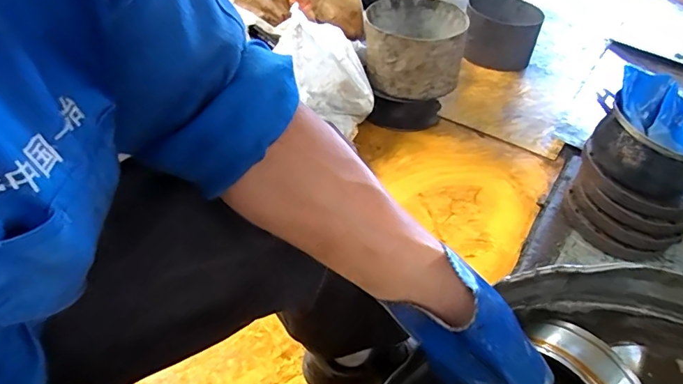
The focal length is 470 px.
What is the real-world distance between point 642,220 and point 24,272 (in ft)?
3.425

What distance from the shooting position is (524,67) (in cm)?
165.3

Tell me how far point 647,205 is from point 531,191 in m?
0.314

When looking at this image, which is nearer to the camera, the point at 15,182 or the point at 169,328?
the point at 15,182

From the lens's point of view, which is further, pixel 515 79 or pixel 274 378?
pixel 515 79

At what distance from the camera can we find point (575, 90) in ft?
5.186

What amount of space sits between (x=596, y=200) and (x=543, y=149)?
14.23 inches

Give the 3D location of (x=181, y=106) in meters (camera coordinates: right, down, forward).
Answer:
(-0.104, -0.057, 0.327)

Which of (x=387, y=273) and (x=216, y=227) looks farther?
(x=216, y=227)

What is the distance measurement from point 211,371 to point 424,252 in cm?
60.7

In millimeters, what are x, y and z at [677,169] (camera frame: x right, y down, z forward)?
(652, -44, 843)

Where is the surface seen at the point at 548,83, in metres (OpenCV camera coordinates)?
(0.753, -0.395, 1.626)

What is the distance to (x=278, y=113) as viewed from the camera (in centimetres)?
33.9

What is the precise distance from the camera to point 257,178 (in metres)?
0.357

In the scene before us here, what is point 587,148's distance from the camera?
39.86 inches

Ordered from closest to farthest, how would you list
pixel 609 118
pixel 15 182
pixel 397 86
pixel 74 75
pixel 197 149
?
pixel 15 182 → pixel 74 75 → pixel 197 149 → pixel 609 118 → pixel 397 86

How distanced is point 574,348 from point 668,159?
1.998ft

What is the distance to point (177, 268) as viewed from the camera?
1.444 feet

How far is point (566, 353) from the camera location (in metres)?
0.425

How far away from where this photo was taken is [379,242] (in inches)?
14.08

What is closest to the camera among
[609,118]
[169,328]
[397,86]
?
[169,328]

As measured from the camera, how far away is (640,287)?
490 millimetres

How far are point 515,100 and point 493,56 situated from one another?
242mm
